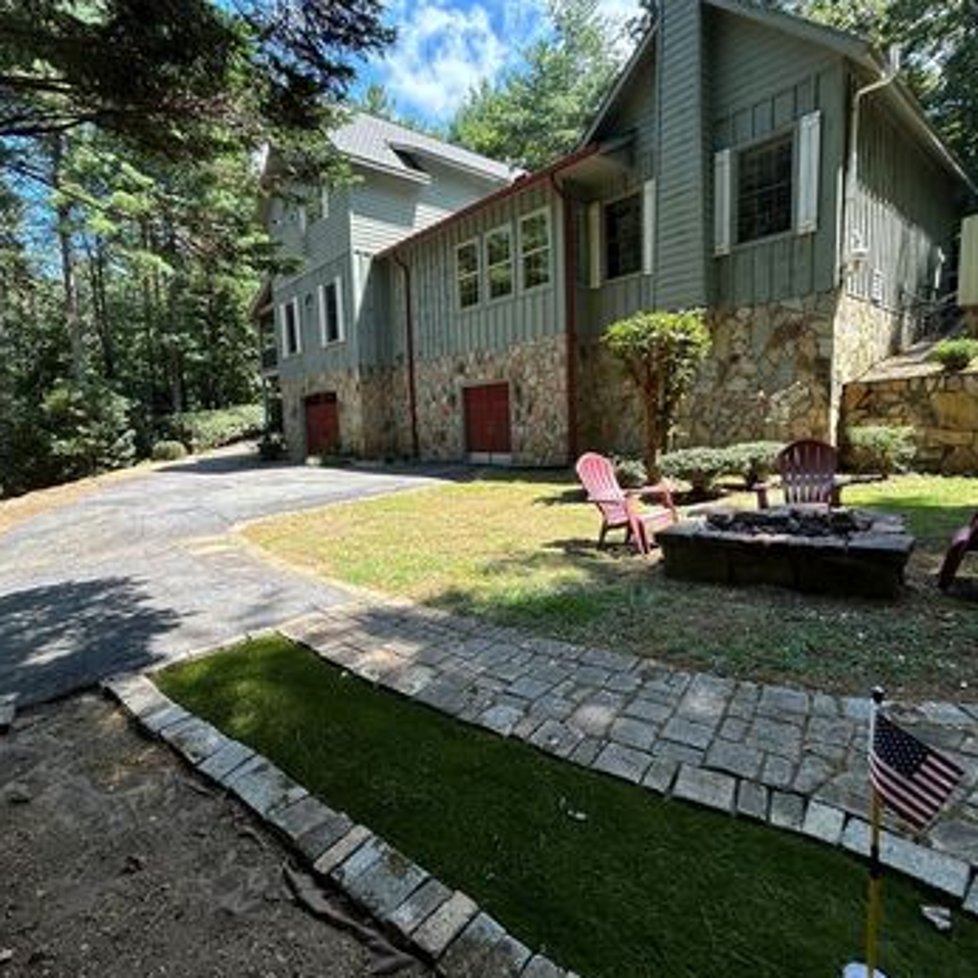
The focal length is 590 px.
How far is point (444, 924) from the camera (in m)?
1.737
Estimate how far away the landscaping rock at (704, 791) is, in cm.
222.7
